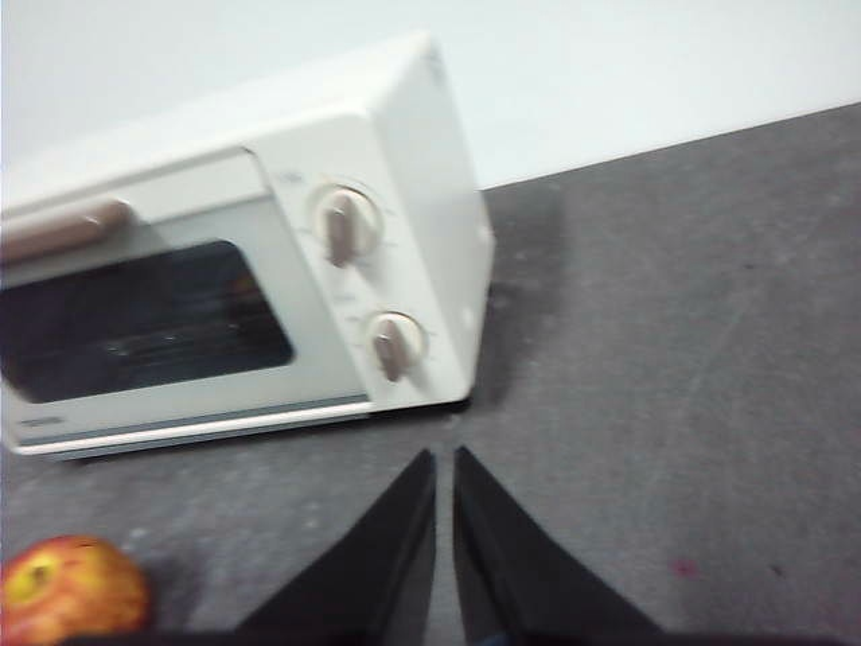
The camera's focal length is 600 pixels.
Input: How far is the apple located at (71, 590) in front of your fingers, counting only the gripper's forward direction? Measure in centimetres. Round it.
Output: In the gripper's forward direction, the gap from the tips to the apple located at (71, 590) measures 11 cm.
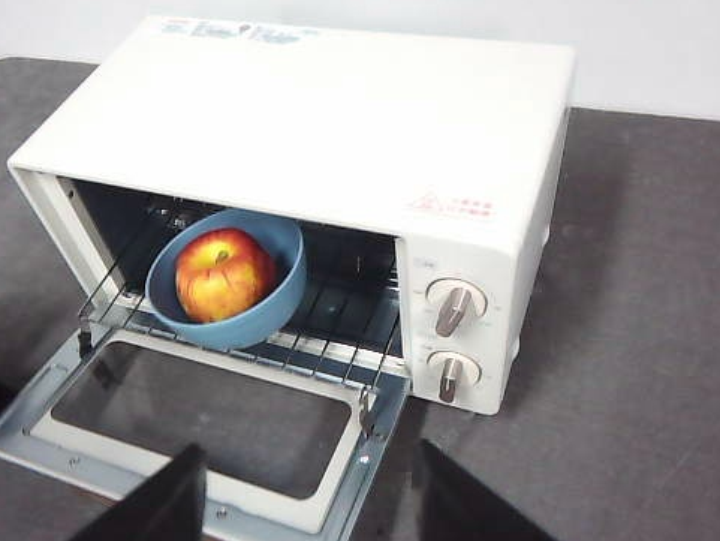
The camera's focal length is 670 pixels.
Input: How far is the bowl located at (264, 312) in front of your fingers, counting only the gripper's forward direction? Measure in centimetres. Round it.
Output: In the gripper's forward direction, the gap from the tips to the bowl located at (264, 312) measures 31 cm.
